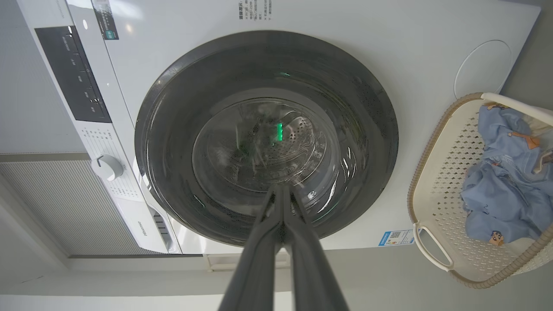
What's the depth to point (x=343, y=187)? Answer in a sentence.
The camera is separated from point (x=343, y=187) by 441 mm.
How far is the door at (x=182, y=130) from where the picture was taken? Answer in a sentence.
In camera coordinates, the door at (x=182, y=130) has a depth of 363 mm.
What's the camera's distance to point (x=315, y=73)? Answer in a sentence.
From the viewpoint of this photo, point (x=315, y=73) is 307 mm away.
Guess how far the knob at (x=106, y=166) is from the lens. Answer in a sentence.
Measured from the camera, the knob at (x=106, y=166) is 408 mm away.
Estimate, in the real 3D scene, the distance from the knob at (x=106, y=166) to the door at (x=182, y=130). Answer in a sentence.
The distance of the knob at (x=106, y=166) from the door at (x=182, y=130) is about 187 mm.
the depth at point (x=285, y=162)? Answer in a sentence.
The distance between the lens and point (x=285, y=162) is 477 mm.
